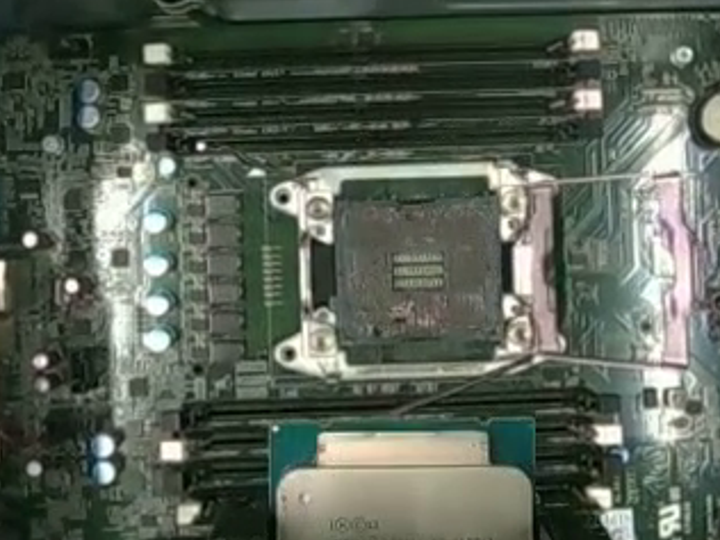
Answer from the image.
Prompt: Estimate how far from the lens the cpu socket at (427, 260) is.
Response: Around 32.2 cm.

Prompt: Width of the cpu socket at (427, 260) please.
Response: Just about 9.0 cm.

